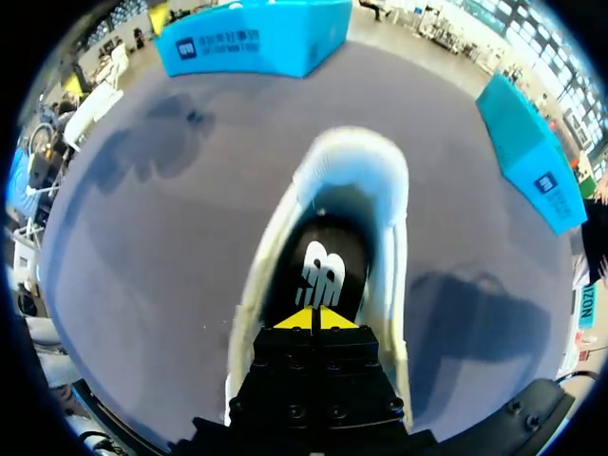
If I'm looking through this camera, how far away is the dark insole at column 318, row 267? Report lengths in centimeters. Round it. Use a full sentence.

Measured from the camera, the dark insole at column 318, row 267 is 13 centimeters away.

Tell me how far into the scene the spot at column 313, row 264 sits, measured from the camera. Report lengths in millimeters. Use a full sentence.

The spot at column 313, row 264 lies at roughly 126 millimeters from the camera.

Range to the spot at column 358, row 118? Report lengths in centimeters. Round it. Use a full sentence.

The spot at column 358, row 118 has a depth from the camera of 24 centimeters.

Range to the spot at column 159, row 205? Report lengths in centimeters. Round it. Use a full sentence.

The spot at column 159, row 205 appears at a camera distance of 17 centimeters.

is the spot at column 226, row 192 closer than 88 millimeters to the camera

No.

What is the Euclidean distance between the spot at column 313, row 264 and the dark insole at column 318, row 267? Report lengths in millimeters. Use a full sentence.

A string stretched from the spot at column 313, row 264 to the dark insole at column 318, row 267 would measure 4 millimeters.

